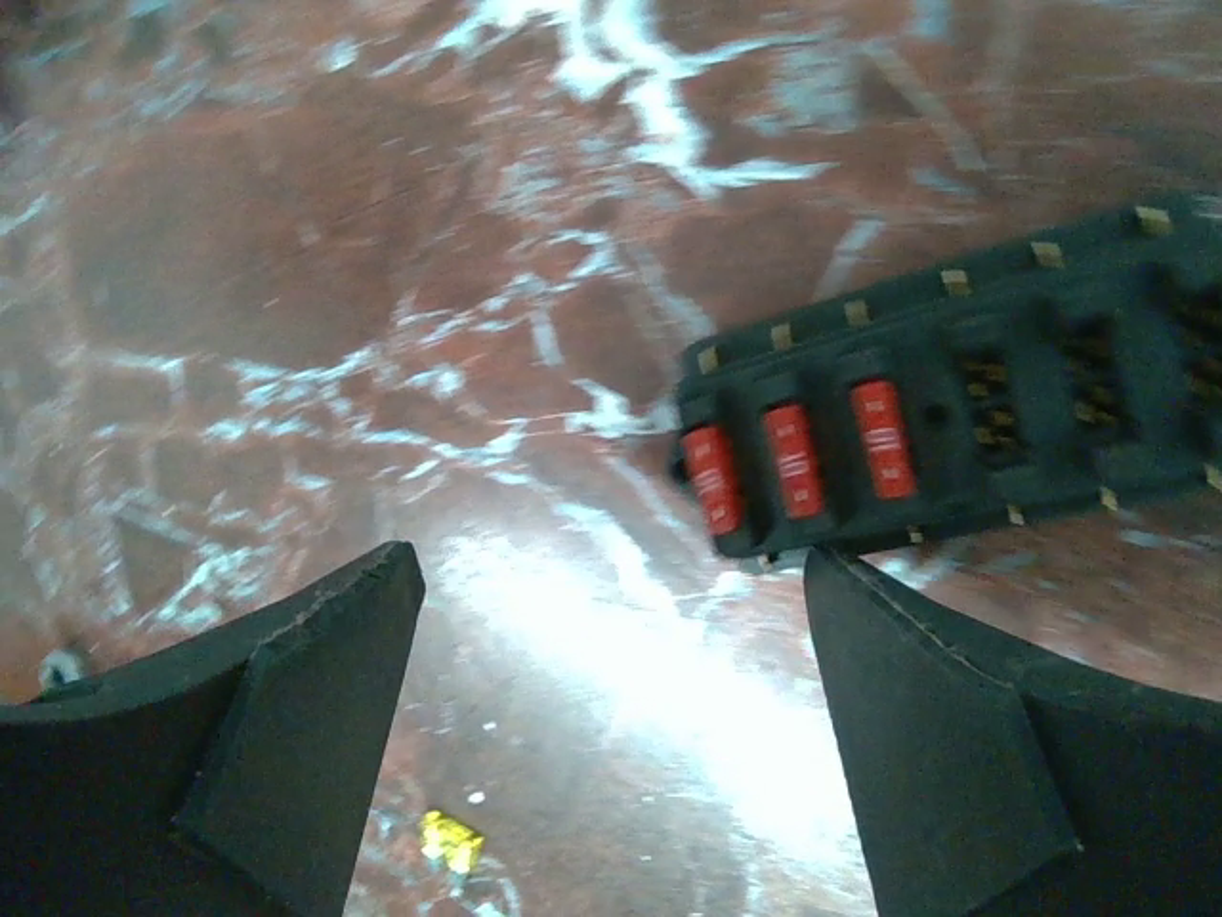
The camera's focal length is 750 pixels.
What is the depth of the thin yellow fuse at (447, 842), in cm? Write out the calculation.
Actual size ≈ 2.1 cm
Edges: (420, 827), (479, 859)
Size in the image = sqrt((479 - 420)^2 + (859 - 827)^2) = 67 px
Distance = focal length * actual size / size in the image = 750 * 2.1 / 67 = 23.5 cm
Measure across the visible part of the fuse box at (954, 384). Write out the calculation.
Actual size ≈ 4.8 cm
Edges: (932, 268), (983, 528)
Size in the image = sqrt((983 - 932)^2 + (528 - 268)^2) = 265 px
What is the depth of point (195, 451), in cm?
23.7
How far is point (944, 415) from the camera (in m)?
0.126
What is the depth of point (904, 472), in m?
0.126
